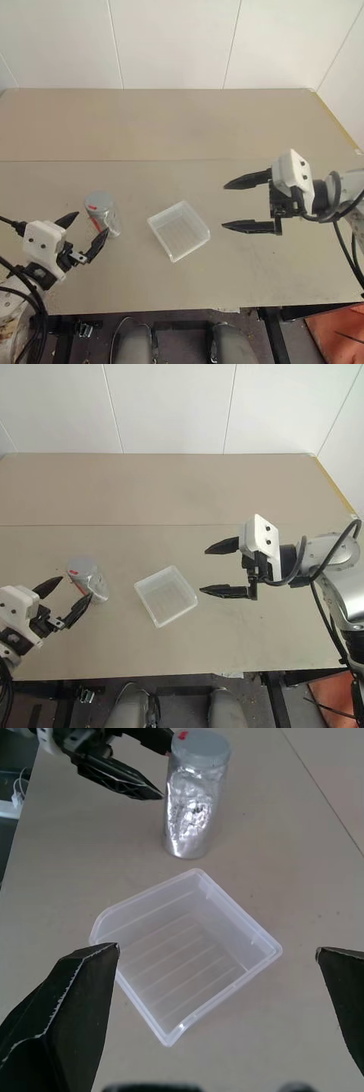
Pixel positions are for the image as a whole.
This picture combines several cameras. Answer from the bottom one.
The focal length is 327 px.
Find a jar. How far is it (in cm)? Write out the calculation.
Position in the image: (194, 796)
Endpoints: (166, 788), (218, 799)
Span in the image = √((218 − 166)² + (799 − 788)²) = 53 px
Actual span ≈ 4.8 cm
Depth = focal length × actual span ÷ span in the image = 327 × 4.8 ÷ 53 = 29.6 cm
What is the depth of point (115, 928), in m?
0.248
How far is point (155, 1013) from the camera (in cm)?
24.0
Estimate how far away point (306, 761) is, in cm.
53.9
